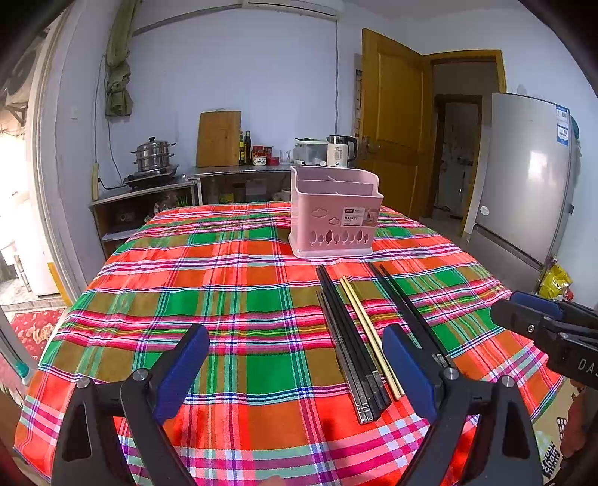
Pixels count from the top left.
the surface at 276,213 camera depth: 55.6 centimeters.
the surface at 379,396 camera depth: 16.7 centimeters.
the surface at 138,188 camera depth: 108.3 centimeters.
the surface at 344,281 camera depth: 32.4 centimeters.
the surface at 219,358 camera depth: 20.1 centimeters.
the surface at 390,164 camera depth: 166.4 centimeters.
